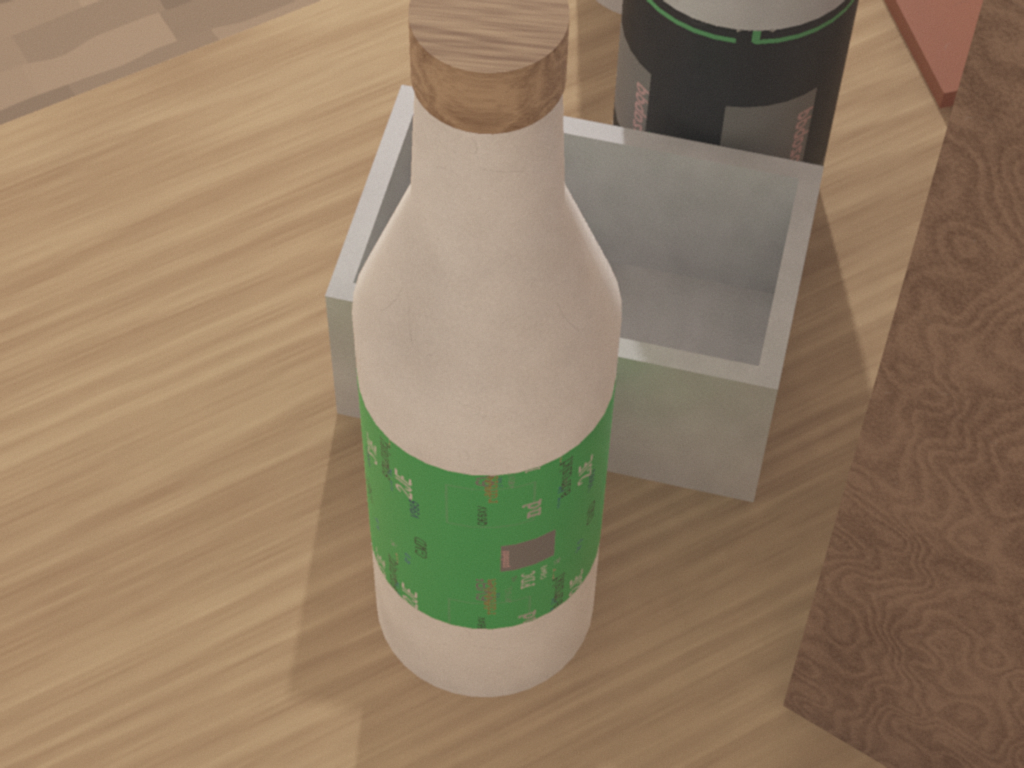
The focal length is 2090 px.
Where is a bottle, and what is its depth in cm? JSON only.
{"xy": [486, 362], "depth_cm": 44.0}
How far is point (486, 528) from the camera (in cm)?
48.8
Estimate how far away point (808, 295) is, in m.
0.640
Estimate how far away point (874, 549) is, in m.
0.480
